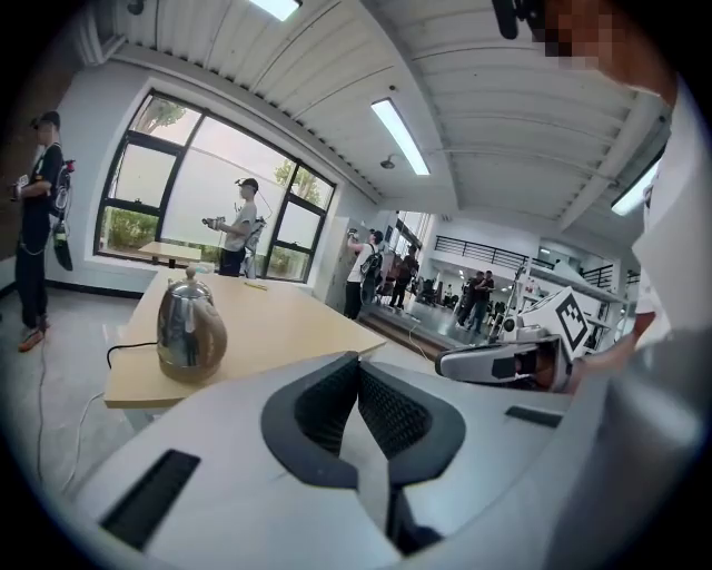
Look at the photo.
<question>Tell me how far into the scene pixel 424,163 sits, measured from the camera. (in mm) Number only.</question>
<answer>1704</answer>
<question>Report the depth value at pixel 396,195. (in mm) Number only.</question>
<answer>3517</answer>
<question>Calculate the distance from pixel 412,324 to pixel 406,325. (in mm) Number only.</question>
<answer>166</answer>
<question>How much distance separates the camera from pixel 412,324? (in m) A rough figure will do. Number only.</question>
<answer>3.27</answer>
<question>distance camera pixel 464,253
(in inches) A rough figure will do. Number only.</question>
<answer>195</answer>
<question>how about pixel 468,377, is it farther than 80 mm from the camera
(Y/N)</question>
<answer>Y</answer>
